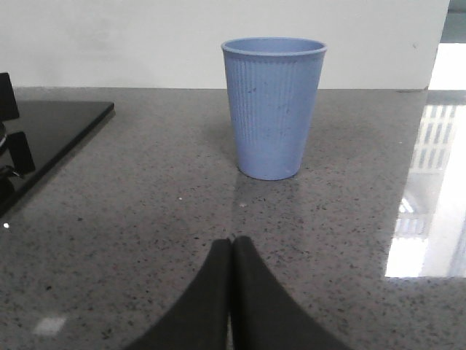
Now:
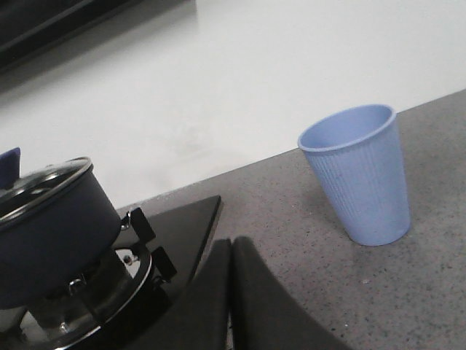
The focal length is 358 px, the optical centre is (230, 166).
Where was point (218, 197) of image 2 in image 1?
[111, 104]
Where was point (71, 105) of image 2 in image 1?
out of view
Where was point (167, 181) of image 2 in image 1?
[55, 73]
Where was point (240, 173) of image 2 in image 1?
[144, 93]
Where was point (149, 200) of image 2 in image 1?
[26, 88]
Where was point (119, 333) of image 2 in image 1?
out of view
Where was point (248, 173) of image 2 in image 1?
[153, 95]
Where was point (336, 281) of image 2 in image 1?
[213, 200]
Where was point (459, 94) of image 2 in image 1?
[369, 89]
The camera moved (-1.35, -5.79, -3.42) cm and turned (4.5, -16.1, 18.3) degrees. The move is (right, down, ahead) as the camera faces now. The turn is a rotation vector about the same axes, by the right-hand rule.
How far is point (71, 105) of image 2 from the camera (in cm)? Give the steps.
Same point in image 1: out of view, so can't triangulate
Depth ≈ 62.2 cm
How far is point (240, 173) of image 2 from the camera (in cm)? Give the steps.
Same point in image 1: (144, 93)
Lens distortion: small
With the camera's turn undone = (144, 93) rotated by (-4.5, 16.1, -18.3) degrees = (232, 137)
Disparity in y = 137 − 173 = -36 px
Pixels from centre = 137 − 166 = -29 px
Depth = (focal length × move down − pixels from centre × move ahead) ÷ disparity = (358 × (-5.79) − (-29) × (-3.42)) ÷ (-36) = (-2072.82 − 99.18) ÷ (-36) = -2172 ÷ (-36) = 60.3 cm
